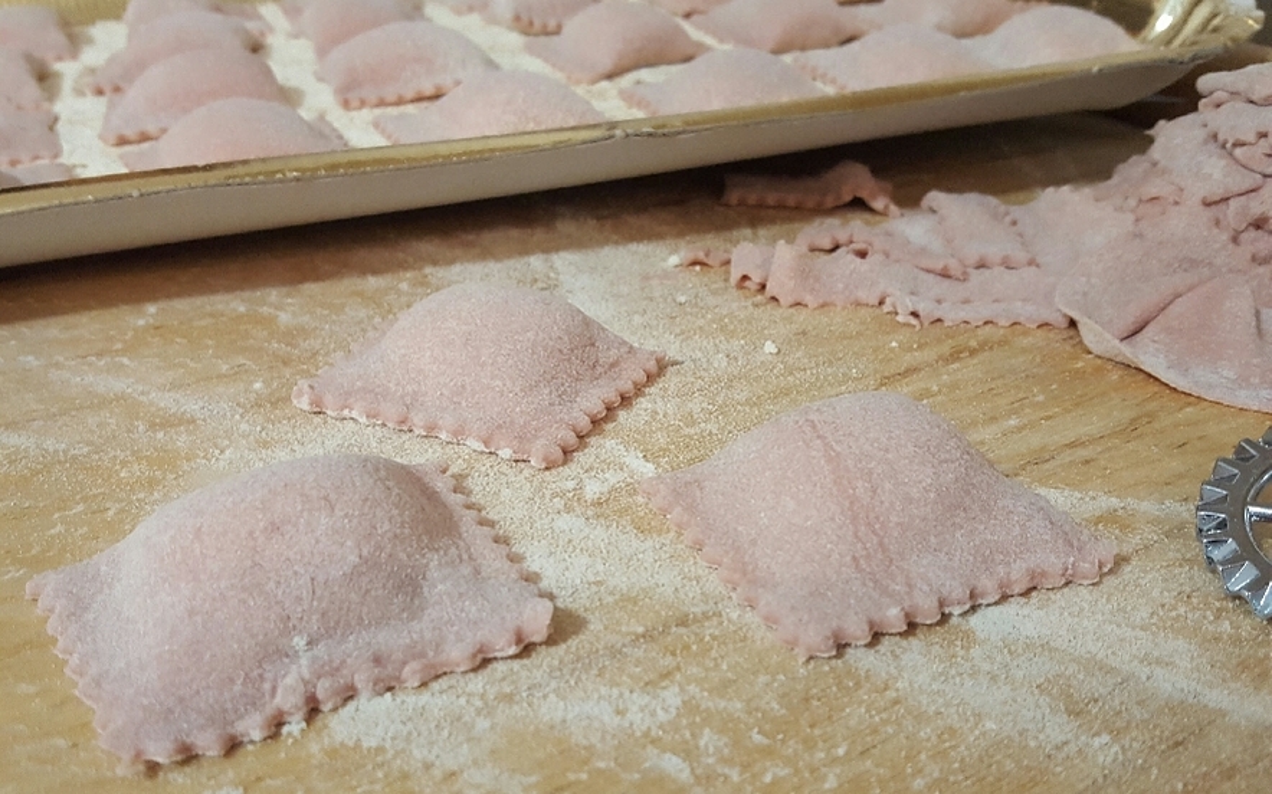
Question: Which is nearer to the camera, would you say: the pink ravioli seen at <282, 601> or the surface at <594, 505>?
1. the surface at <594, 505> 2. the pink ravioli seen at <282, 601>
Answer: 2. the pink ravioli seen at <282, 601>

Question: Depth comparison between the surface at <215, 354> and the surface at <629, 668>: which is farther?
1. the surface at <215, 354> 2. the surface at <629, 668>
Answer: 1. the surface at <215, 354>

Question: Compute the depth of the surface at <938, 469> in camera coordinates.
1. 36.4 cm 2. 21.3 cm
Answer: 2. 21.3 cm

